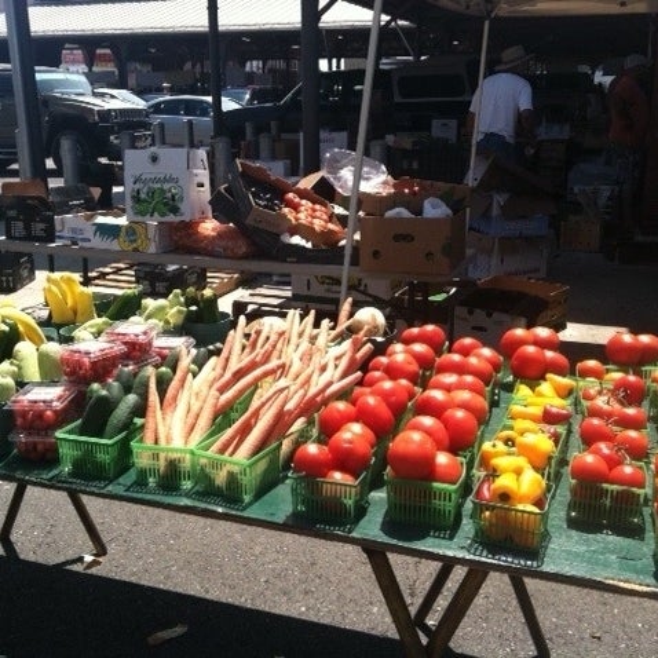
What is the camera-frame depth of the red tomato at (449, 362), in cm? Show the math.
Edge pixels: (435, 363), (465, 363)
Physical span parallel to the image plane ~ 10.3 cm
Span in the image = 465 - 435 = 30 px
Focal length ~ 840 px
Depth = focal length * physical span / span in the image = 840 * 10.3 / 30 = 288.4 cm
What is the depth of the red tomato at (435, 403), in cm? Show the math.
Edge pixels: (413, 404), (452, 404)
Physical span parallel to the image plane ~ 12.0 cm
Span in the image = 452 - 413 = 39 px
Depth = focal length * physical span / span in the image = 840 * 12.0 / 39 = 258.5 cm
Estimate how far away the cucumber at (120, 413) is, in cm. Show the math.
Edge pixels: (137, 394), (107, 439)
Physical span parallel to the image plane ~ 16.5 cm
Span in the image = sqrt((137 - 107)**2 + (439 - 394)**2) = 54 px
Depth = focal length * physical span / span in the image = 840 * 16.5 / 54 = 256.7 cm
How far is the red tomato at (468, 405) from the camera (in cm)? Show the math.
Edge pixels: (451, 391), (487, 417)
Physical span parallel to the image plane ~ 13.7 cm
Span in the image = sqrt((487 - 451)**2 + (417 - 391)**2) = 44 px
Depth = focal length * physical span / span in the image = 840 * 13.7 / 44 = 261.5 cm
